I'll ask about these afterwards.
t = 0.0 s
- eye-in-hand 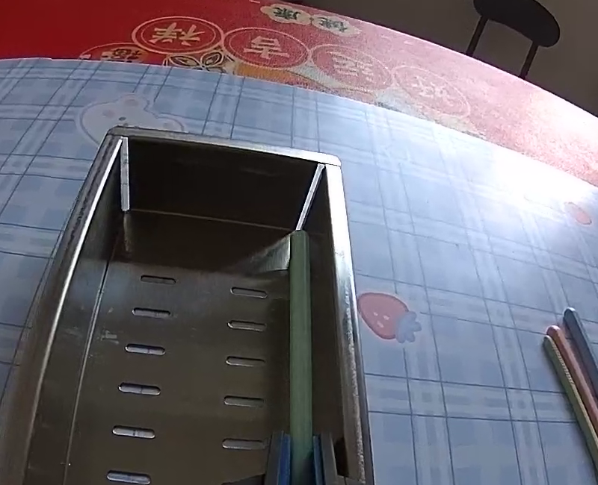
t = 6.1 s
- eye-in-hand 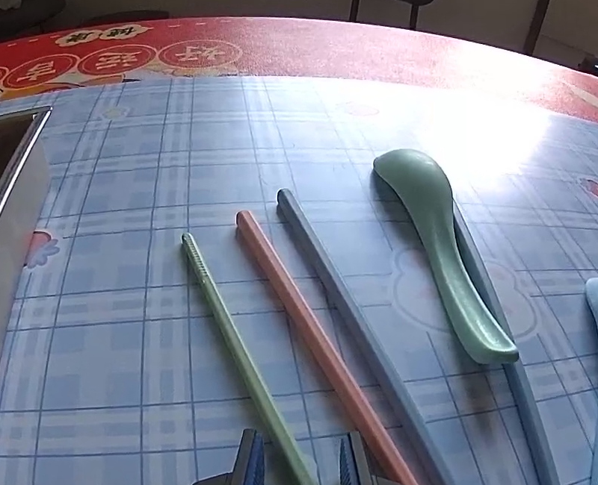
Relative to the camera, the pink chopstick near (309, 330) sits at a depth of 153 mm.
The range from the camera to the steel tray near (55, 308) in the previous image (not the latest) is 119 mm.
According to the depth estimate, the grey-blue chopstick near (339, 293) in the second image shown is 166 mm from the camera.
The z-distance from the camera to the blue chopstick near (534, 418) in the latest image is 133 mm.
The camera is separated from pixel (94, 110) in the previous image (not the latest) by 247 mm.
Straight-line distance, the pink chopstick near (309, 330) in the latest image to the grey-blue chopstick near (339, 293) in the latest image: 21 mm.
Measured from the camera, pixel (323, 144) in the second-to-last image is 271 mm away.
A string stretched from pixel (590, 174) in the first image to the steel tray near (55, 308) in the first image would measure 439 mm.
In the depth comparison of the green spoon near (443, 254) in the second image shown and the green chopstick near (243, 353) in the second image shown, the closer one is the green chopstick.
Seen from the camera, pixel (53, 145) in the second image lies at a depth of 242 mm.
